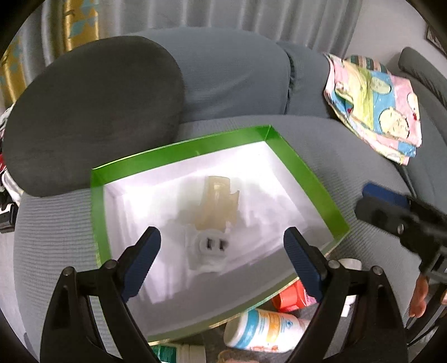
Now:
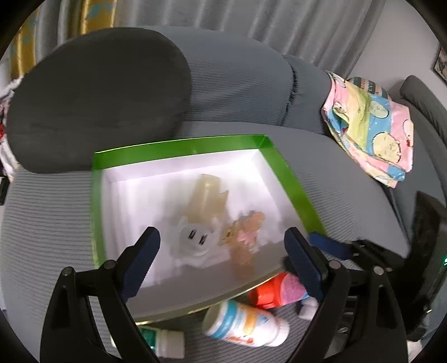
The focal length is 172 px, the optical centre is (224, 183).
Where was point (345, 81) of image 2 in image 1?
[343, 61]
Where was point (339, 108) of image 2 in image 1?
[342, 88]
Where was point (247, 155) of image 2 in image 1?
[254, 149]
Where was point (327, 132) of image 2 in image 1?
[332, 115]
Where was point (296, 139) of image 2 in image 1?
[302, 126]
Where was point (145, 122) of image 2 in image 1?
[140, 130]
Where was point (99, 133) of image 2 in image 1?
[94, 149]
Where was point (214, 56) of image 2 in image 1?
[204, 52]
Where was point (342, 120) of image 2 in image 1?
[346, 101]
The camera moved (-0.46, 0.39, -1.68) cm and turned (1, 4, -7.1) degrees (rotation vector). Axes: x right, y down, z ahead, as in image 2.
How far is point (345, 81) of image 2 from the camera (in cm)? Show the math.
Match in image 1: (343, 61)
Lens distortion: too large to triangulate
Estimated depth ≈ 51.7 cm
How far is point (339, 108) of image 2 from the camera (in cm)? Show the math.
Match in image 1: (342, 88)
Lens distortion: too large to triangulate
Estimated depth ≈ 41.8 cm
